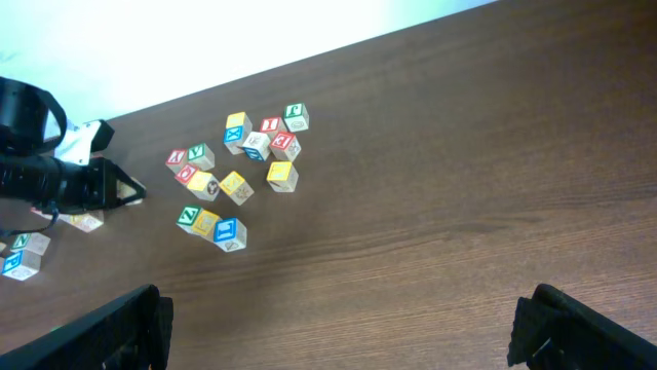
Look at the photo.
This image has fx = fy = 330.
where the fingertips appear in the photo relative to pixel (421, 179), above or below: below
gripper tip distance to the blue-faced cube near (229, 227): 13.8 inches
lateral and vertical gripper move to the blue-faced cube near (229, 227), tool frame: left 4.9 inches / down 6.1 inches
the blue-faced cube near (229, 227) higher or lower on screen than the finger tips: higher
